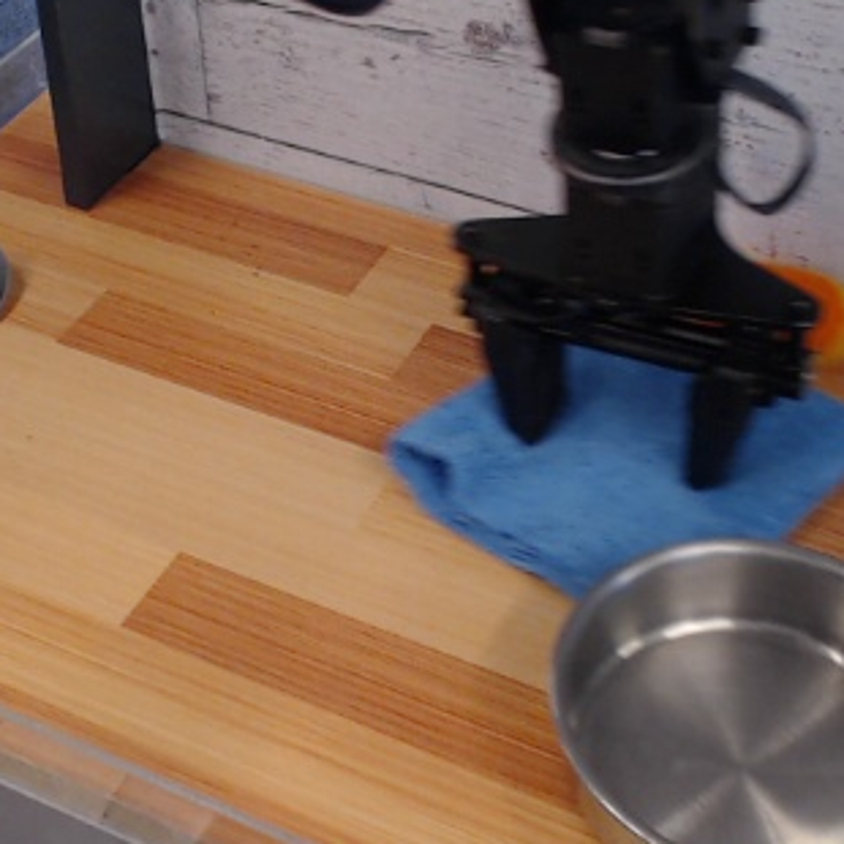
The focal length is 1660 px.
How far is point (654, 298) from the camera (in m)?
0.43
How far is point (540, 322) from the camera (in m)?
0.47
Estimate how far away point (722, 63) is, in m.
0.40
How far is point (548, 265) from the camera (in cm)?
45.0
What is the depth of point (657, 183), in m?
0.40
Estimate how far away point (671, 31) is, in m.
0.38
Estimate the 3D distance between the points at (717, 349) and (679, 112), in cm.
7.1
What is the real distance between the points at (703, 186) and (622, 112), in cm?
4.9
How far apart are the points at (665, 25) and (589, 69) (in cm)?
2.1
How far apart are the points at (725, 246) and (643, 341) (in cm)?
3.3
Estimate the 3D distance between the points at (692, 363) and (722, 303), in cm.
2.6
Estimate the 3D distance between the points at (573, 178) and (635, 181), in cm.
1.6
